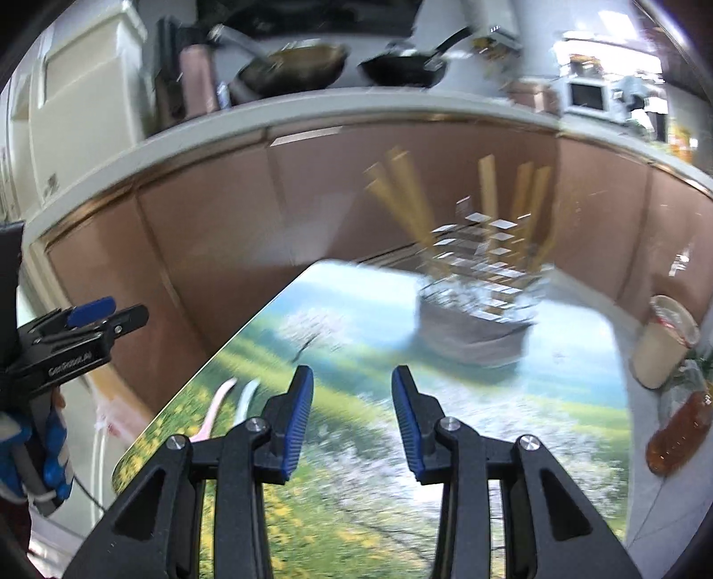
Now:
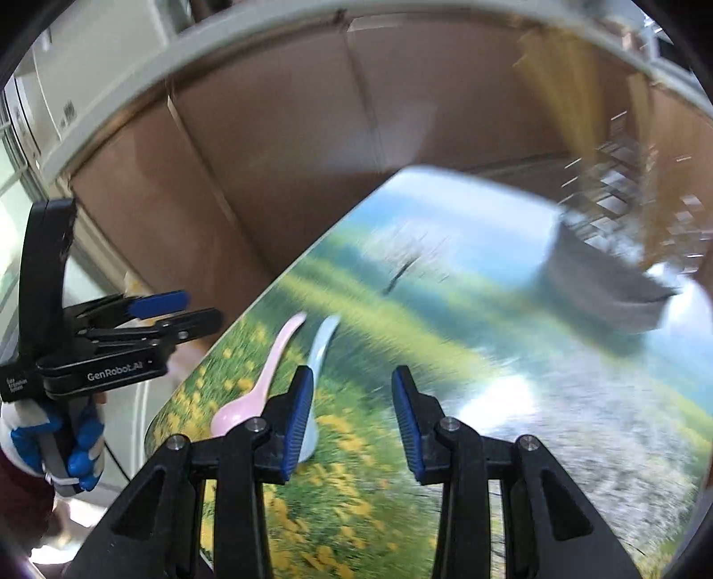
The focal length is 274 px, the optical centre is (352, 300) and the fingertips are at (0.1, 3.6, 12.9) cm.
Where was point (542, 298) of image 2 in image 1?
[412, 353]
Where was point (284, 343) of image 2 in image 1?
[220, 400]
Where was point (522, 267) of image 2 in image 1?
[395, 332]
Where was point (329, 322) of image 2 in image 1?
[252, 384]
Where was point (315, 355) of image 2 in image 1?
[241, 408]
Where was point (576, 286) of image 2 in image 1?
[433, 338]
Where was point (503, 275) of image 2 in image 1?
[379, 341]
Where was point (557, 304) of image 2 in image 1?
[425, 355]
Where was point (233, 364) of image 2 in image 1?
[184, 416]
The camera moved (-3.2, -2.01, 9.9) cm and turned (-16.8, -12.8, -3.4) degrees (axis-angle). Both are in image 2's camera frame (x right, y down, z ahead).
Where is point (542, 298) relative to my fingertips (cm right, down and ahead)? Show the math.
Same point in image 1: (412, 353)
Lens distortion: too large to triangulate
Depth ≈ 21.9 cm
Right of the camera ≈ 18.4 cm
Down from the camera ≈ -0.1 cm
From the fingertips = (right, down, depth) - fingertips = (18.4, -0.1, 21.9) - (0.1, 3.6, 12.9) = (18.3, -3.7, 9.0) cm
Between the fingers? no
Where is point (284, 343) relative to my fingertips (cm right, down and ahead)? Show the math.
Same point in image 1: (220, 400)
Lens distortion: too large to triangulate
Depth ≈ 24.9 cm
Right of the camera ≈ -6.4 cm
Down from the camera ≈ 4.0 cm
From the fingertips = (right, down, depth) - fingertips = (-6.4, 4.0, 24.9) - (0.1, 3.6, 12.9) = (-6.5, 0.4, 12.0) cm
Between the fingers? no
